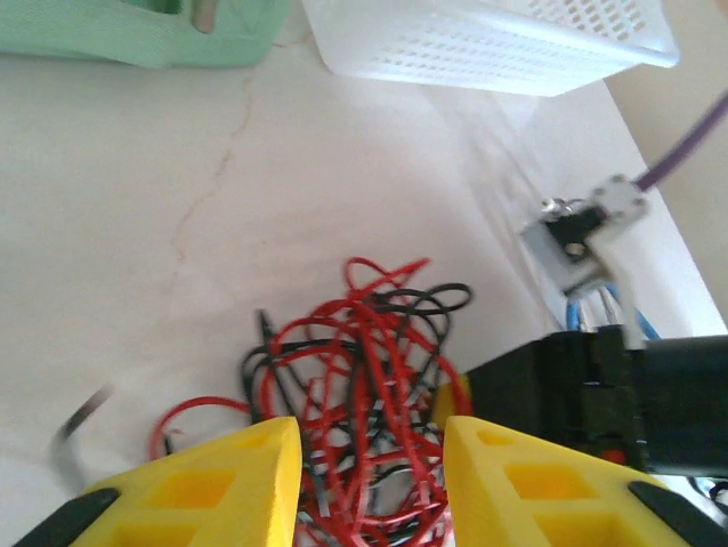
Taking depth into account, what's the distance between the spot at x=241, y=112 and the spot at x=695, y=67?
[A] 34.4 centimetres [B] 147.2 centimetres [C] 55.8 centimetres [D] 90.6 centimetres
[C]
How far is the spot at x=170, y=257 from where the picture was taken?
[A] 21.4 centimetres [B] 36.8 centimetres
[A]
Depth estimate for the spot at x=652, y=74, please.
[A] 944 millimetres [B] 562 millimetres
[B]
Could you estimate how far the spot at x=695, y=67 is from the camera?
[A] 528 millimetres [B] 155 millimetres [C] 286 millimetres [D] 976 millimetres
[A]
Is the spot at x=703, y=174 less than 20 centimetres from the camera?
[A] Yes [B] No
[B]
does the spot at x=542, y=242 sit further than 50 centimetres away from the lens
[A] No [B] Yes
[A]
